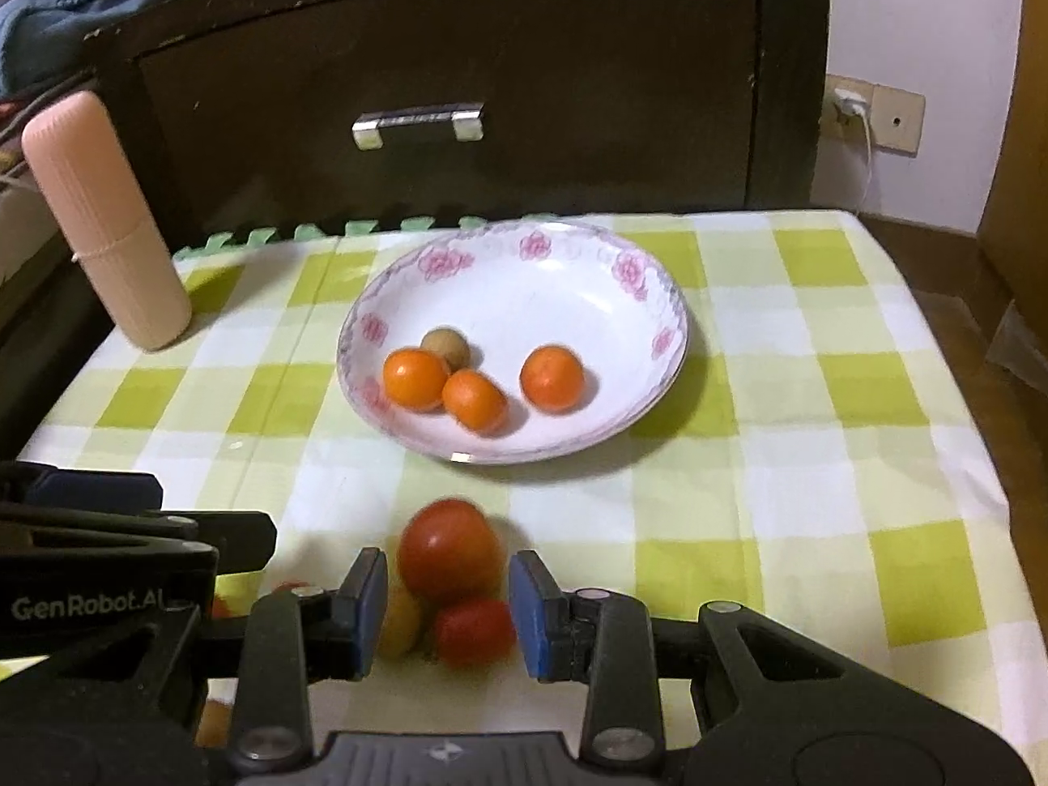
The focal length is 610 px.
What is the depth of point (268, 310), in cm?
41.4
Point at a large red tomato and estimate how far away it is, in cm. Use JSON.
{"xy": [450, 548], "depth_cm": 23.0}
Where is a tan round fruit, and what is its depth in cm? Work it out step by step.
Pixel: (446, 346)
Endpoints: (429, 331), (470, 363)
Apparent size = √((470 - 429)² + (363 - 331)²) = 52 px
Actual size ≈ 2.8 cm
Distance from the camera = focal length × actual size / apparent size = 610 × 2.8 / 52 = 32.8 cm
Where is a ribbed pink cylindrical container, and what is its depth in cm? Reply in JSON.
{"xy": [104, 219], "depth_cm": 32.1}
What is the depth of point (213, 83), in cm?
38.9
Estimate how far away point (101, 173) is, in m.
0.30
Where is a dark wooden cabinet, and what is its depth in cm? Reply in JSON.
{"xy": [440, 8], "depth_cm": 32.1}
